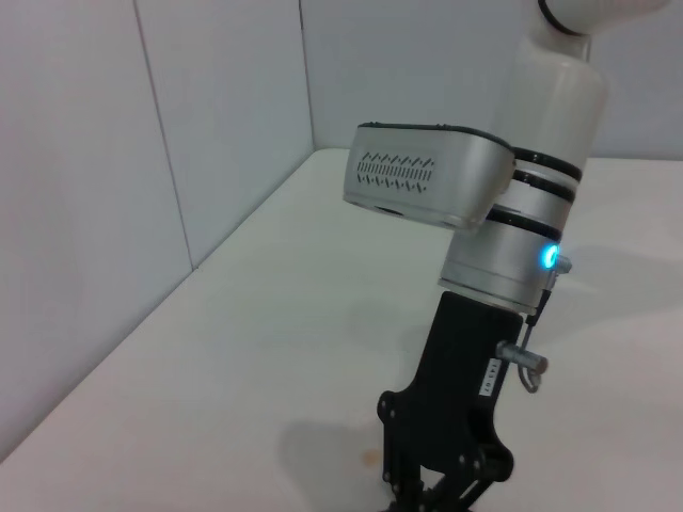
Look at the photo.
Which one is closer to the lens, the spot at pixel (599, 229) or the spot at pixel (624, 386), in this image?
The spot at pixel (624, 386)
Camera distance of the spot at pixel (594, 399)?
About 50.6cm
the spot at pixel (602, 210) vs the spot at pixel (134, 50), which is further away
The spot at pixel (602, 210)
